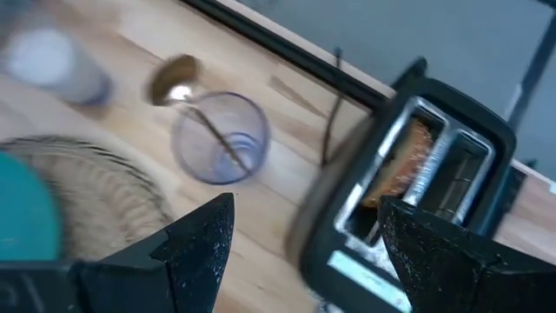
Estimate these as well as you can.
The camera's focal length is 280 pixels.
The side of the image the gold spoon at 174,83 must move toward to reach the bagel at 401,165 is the right.
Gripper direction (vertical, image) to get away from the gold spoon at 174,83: down.
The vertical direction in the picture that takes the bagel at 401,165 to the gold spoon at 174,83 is up.
